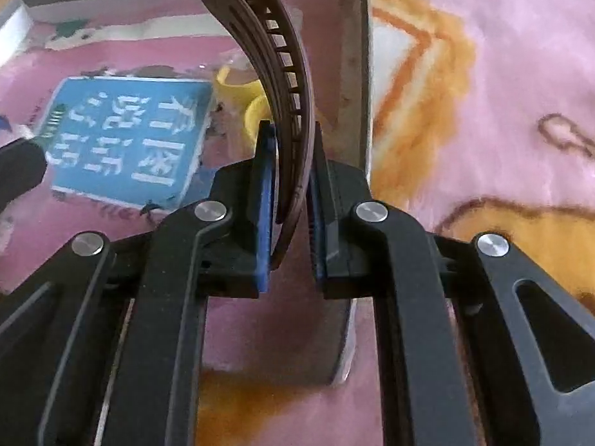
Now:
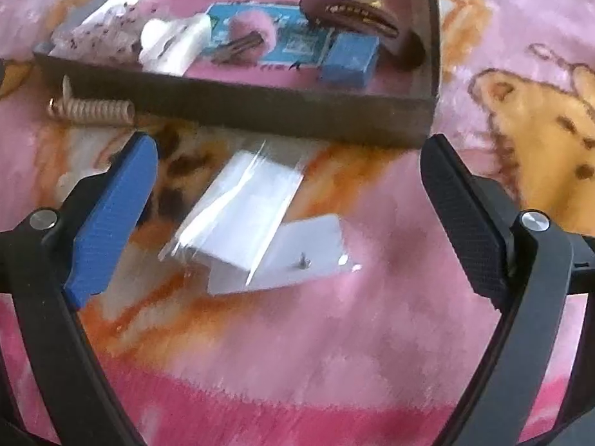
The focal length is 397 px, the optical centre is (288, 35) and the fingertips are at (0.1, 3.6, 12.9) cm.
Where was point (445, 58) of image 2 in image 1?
[391, 178]
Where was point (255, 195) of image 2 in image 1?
out of view
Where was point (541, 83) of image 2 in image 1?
[559, 211]
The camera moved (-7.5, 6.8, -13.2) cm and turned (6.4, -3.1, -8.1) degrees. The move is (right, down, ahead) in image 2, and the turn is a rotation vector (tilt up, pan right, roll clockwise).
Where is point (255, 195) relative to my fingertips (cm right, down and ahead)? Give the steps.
Match in image 1: out of view, so can't triangulate
Depth ≈ 18.3 cm
Right of the camera ≈ -1.6 cm
Down from the camera ≈ 7.8 cm
Offset = (right, down, depth) - fingertips = (-1.6, 7.8, 18.3) - (0.1, 3.6, 12.9) = (-1.7, 4.2, 5.4) cm
Would the fingertips close on that exact spot? no
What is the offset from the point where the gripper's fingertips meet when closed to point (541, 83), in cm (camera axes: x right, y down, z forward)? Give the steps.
Match in image 1: (559, 211)
Lens distortion: too large to triangulate
Depth ≈ 24.2 cm
Right of the camera ≈ 18.3 cm
Down from the camera ≈ 3.5 cm
Offset = (right, down, depth) - fingertips = (18.3, 3.5, 24.2) - (0.1, 3.6, 12.9) = (18.2, -0.1, 11.3) cm
Would the fingertips close on that exact spot? no
